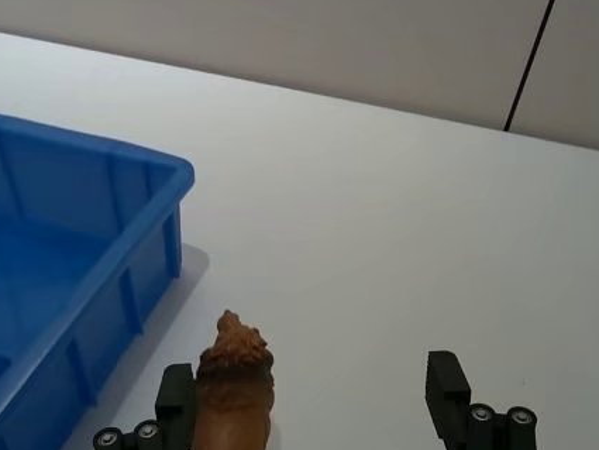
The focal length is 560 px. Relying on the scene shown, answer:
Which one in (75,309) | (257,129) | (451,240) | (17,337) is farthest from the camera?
(257,129)

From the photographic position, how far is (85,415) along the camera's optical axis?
0.859 feet

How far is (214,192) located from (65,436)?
0.208 metres

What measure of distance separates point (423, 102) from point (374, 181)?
0.463 ft

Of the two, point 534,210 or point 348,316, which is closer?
point 348,316

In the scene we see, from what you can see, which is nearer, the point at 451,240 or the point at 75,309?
the point at 75,309

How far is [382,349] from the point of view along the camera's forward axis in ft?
1.038

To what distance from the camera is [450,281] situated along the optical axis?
0.363 meters

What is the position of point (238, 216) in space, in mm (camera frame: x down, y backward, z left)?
(-6, -393, 43)

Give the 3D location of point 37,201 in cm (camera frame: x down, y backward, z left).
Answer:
(-1.5, -34.9, 16.6)

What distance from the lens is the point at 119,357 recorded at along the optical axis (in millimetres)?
286

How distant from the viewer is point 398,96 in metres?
0.540

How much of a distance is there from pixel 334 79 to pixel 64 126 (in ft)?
0.827

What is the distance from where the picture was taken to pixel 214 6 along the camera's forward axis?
1.730 feet

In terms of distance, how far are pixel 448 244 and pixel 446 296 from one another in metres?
0.051

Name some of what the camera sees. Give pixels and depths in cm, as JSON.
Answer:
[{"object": "brown doll", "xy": [230, 412], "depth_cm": 20.8}]

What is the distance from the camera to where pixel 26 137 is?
0.318 metres

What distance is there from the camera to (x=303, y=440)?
26.7 cm
